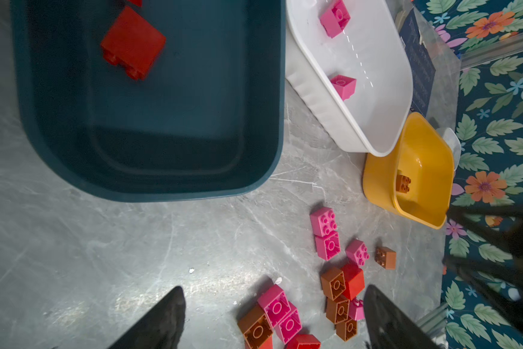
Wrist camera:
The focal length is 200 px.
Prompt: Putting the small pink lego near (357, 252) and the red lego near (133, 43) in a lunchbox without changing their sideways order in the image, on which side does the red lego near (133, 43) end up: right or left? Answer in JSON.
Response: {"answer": "left"}

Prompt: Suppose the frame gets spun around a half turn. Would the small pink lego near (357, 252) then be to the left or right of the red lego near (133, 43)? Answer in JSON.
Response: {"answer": "left"}

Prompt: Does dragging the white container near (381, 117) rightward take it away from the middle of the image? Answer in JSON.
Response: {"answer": "yes"}

